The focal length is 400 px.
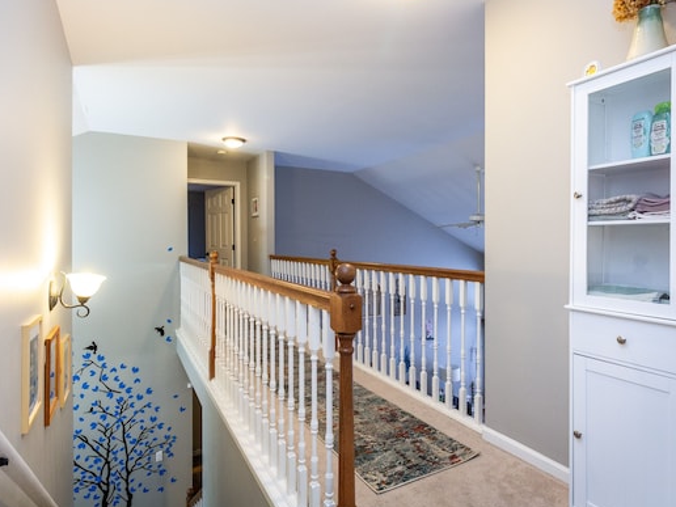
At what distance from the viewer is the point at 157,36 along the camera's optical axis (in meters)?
2.59

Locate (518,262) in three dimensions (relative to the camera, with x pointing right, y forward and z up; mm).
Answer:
(933, 2082, -46)

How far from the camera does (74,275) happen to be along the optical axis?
8.11 feet

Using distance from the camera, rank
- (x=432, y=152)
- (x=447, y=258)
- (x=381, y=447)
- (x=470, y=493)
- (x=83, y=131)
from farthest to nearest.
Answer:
(x=447, y=258), (x=432, y=152), (x=83, y=131), (x=381, y=447), (x=470, y=493)

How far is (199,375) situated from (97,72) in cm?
258

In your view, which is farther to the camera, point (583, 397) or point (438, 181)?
point (438, 181)

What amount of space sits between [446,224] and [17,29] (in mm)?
6764

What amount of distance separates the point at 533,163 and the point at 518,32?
0.69 meters

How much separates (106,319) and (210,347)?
231 centimetres

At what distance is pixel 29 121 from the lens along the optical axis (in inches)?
66.8

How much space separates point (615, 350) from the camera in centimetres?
144

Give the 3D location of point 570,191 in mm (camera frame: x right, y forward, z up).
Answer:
(998, 1718, 265)

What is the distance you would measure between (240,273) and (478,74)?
7.85ft

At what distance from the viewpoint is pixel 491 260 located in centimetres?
224

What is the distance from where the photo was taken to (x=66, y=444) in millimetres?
2642

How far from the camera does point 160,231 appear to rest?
5.07 m

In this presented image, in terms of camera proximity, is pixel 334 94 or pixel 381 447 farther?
pixel 334 94

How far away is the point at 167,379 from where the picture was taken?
5.14 m

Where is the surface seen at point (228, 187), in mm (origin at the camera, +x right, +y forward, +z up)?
(-1710, 6342, 1029)

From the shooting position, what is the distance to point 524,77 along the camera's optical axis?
6.64 feet

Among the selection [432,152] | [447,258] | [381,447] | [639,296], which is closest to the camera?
[639,296]

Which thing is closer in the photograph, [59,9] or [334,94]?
[59,9]

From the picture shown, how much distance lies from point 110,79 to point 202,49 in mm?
996
